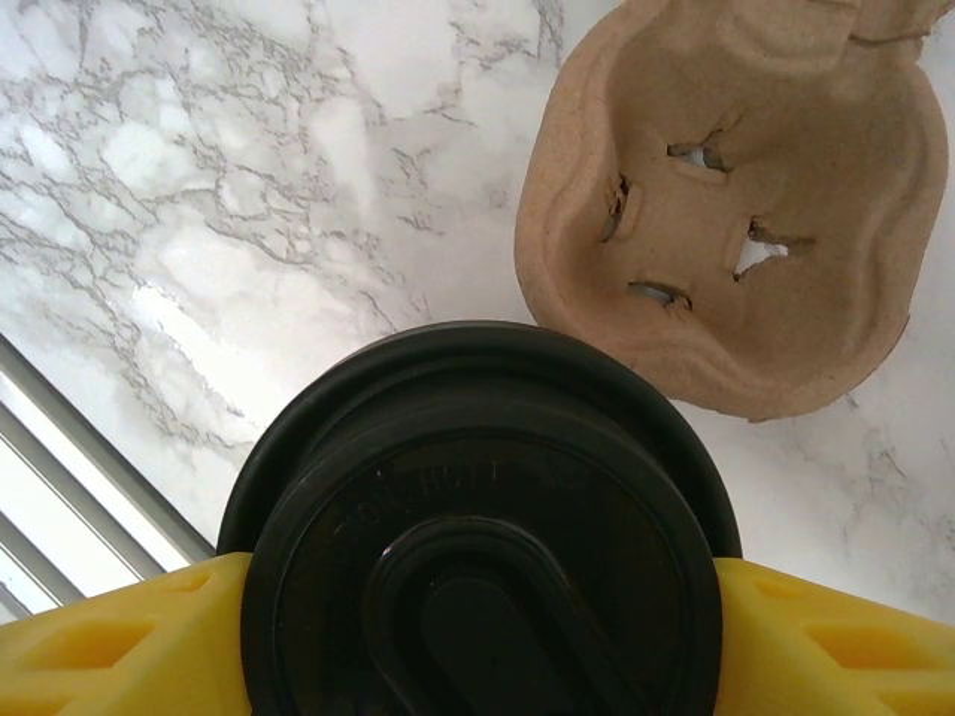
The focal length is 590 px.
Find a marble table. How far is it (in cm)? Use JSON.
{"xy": [224, 194], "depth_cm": 21.0}
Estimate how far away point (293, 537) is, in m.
0.080
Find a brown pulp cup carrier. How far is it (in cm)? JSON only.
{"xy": [733, 224], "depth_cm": 19.0}
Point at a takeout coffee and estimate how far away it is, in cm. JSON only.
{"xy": [478, 507], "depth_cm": 8.1}
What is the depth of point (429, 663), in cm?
8.0
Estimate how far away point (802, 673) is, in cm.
6.2
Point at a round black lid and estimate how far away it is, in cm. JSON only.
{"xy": [493, 448], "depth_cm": 8.0}
